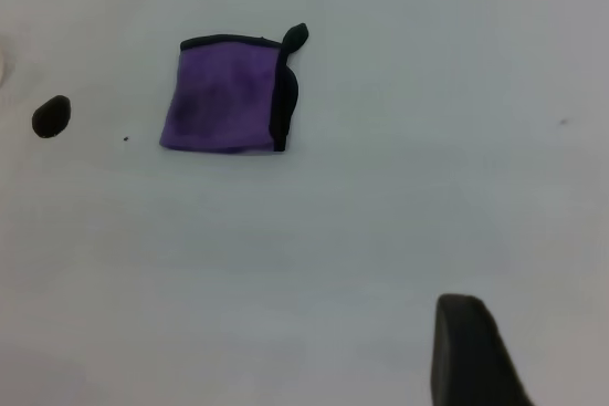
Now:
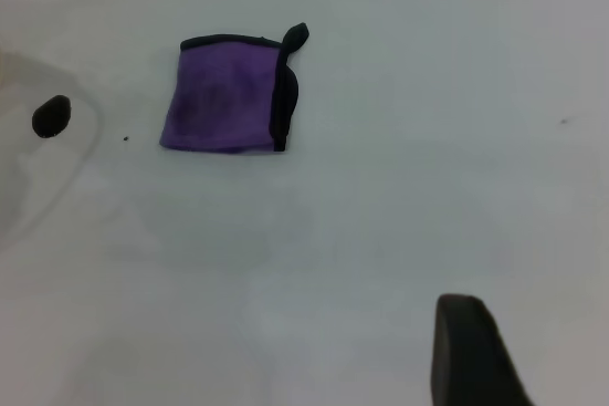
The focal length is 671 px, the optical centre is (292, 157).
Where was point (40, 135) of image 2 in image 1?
[40, 135]
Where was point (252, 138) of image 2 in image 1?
[252, 139]
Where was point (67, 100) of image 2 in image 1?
[67, 100]
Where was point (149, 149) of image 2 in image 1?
[149, 150]
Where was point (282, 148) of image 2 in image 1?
[282, 148]
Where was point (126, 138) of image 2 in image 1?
[126, 139]
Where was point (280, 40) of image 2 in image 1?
[279, 40]
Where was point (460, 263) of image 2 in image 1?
[460, 264]
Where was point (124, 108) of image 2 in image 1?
[124, 109]
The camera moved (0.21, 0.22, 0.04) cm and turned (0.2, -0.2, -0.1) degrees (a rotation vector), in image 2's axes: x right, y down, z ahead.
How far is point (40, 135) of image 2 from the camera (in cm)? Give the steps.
In image 1: (40, 135)
Lens distortion: small
With the camera's turn undone = (40, 135) rotated by (-0.2, 0.2, 0.1) degrees = (43, 137)
Shift in x = 43 - 40 = 3 px, too small to triangulate
Depth by eye ≈ 59.8 cm
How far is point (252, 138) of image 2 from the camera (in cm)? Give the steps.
In image 1: (252, 139)
Lens distortion: small
With the camera's turn undone = (252, 139) rotated by (-0.2, 0.2, 0.1) degrees = (254, 141)
Shift in y = 141 - 138 = 3 px, too small to triangulate
Depth by eye ≈ 57.7 cm
